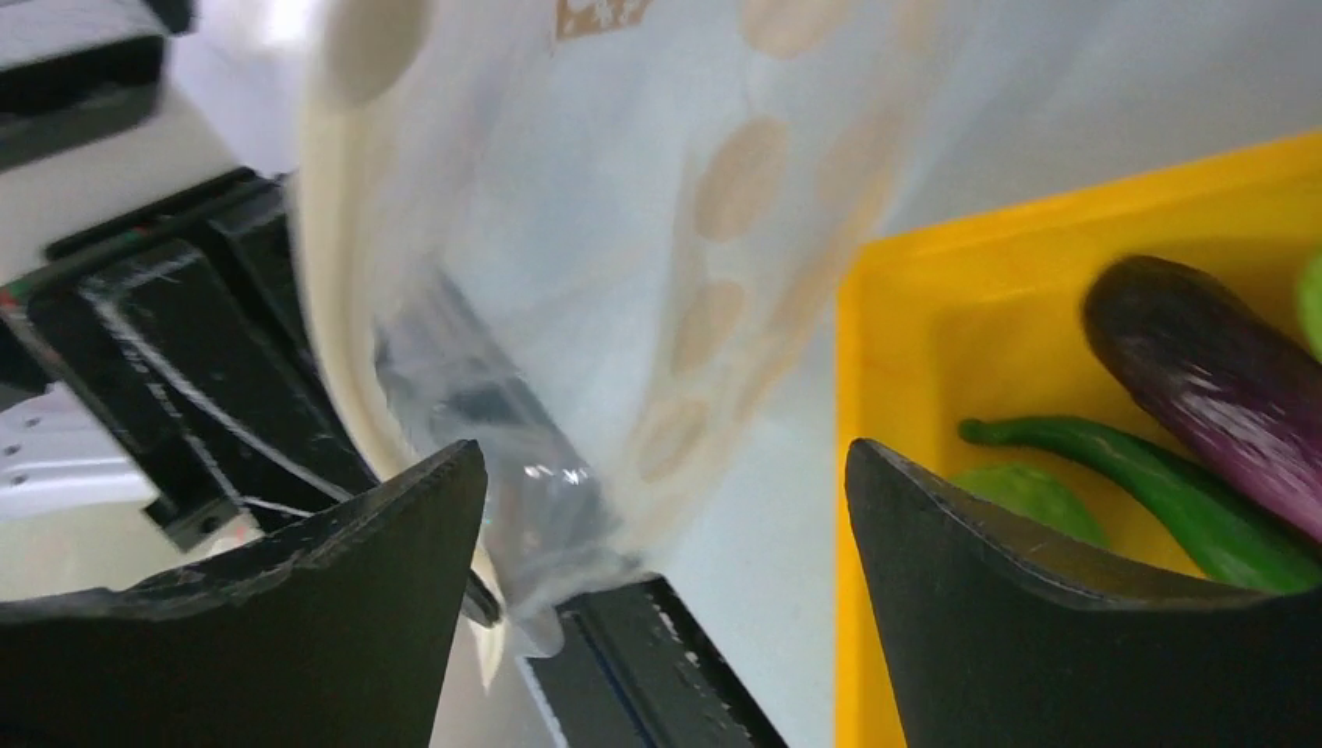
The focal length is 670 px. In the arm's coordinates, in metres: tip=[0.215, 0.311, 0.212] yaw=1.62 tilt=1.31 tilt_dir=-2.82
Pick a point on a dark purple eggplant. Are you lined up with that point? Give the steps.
Dark purple eggplant: at (1208, 366)
Going straight down, the gripper lands at: (990, 518)
Offset right in the picture ≈ 0.087 m
Offset up in the picture ≈ 0.037 m
Picture right, in the arm's axes = (cos(yaw), sin(yaw)) = (cos(1.62), sin(1.62)) = (-0.049, 0.999)
Picture up, in the arm's axes = (-sin(yaw), cos(yaw)) = (-0.999, -0.049)
Move = offset right * picture right + offset up * picture up = 0.087 * (-0.049, 0.999) + 0.037 * (-0.999, -0.049) = (-0.041, 0.085) m
Goal = tip + move = (0.215, 0.311) + (-0.041, 0.085) = (0.174, 0.396) m
Distance to move = sqrt((-0.041)^2 + 0.085^2) = 0.094 m
Lined up (within 0.02 m)? 0.094 >= 0.02, so no
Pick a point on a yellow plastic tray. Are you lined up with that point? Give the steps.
Yellow plastic tray: at (961, 334)
Going straight down, the gripper lands at: (990, 518)
Offset right in the picture ≈ 0.002 m
Offset up in the picture ≈ 0.081 m
Picture right, in the arm's axes = (cos(yaw), sin(yaw)) = (cos(1.62), sin(1.62)) = (-0.049, 0.999)
Picture up, in the arm's axes = (-sin(yaw), cos(yaw)) = (-0.999, -0.049)
Move = offset right * picture right + offset up * picture up = 0.002 * (-0.049, 0.999) + 0.081 * (-0.999, -0.049) = (-0.081, -0.002) m
Goal = tip + move = (0.215, 0.311) + (-0.081, -0.002) = (0.134, 0.309) m
Distance to move = sqrt((-0.081)^2 + (-0.002)^2) = 0.081 m
Lined up (within 0.02 m)? 0.081 >= 0.02, so no
